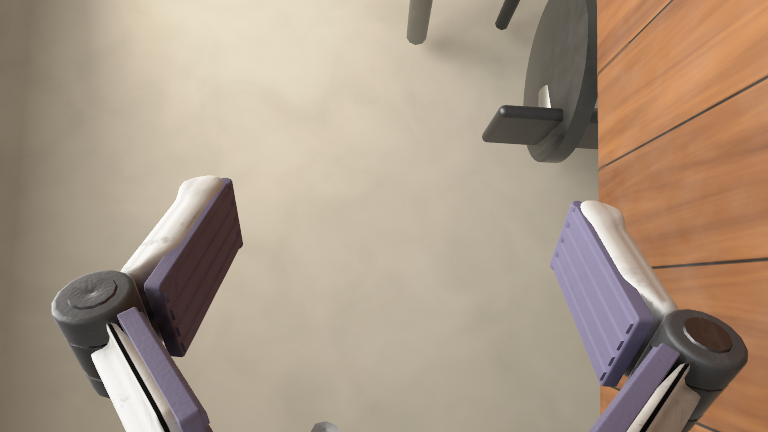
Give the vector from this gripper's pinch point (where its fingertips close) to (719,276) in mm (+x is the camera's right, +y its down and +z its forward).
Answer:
(241, 43, 196)

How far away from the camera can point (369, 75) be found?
2.06m

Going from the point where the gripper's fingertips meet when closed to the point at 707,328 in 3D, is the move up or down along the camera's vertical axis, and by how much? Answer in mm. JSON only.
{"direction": "down", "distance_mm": 21}

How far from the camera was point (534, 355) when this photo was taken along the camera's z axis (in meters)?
1.87

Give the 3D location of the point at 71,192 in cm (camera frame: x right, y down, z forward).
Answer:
(-135.4, -10.2, 196.9)

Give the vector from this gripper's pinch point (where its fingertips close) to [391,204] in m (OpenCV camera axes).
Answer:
(0.028, -0.051, 1.829)

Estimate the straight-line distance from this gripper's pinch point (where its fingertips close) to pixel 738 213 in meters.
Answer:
0.30

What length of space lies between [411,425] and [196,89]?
171.7cm

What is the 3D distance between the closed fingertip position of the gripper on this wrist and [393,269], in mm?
1799

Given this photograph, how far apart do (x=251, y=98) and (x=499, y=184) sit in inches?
45.92

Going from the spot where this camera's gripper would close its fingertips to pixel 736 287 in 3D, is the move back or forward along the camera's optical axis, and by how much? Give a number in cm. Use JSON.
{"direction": "forward", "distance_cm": 17.9}

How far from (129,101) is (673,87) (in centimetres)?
218.5

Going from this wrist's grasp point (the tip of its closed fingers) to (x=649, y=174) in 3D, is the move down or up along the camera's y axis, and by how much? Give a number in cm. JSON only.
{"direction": "up", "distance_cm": 4.1}

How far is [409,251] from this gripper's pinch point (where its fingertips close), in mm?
1806

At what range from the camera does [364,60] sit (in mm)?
2069

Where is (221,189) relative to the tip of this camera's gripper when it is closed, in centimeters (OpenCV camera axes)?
(-4.9, -0.9, -1.2)

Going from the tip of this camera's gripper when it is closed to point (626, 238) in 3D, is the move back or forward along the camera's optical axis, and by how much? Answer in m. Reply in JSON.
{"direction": "back", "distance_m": 0.021}

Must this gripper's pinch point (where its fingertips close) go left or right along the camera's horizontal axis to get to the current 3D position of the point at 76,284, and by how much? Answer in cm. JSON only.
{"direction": "left", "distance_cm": 6.7}

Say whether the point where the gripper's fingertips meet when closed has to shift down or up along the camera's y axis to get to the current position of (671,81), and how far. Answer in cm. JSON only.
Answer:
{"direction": "up", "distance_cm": 12.2}

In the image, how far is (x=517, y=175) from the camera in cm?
198.7
